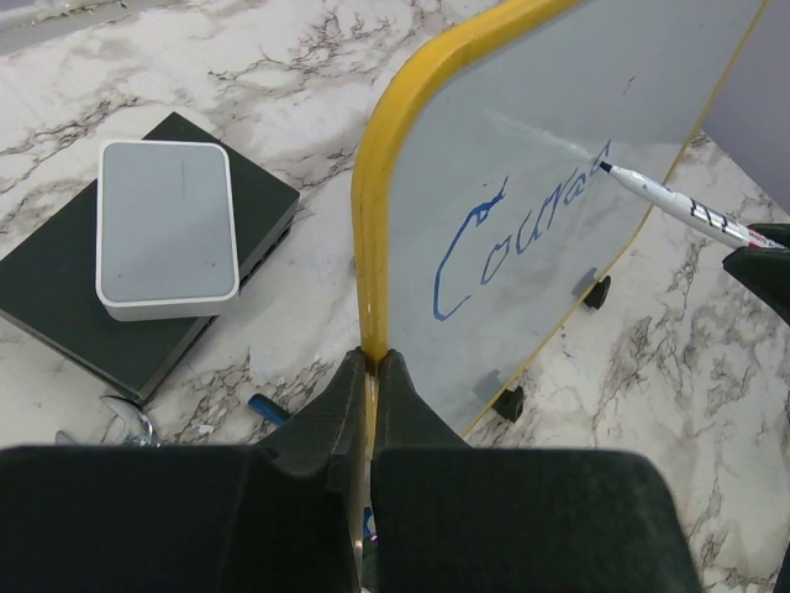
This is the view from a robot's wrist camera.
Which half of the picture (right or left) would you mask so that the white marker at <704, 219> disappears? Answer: right
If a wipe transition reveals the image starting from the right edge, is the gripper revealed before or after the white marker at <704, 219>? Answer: after
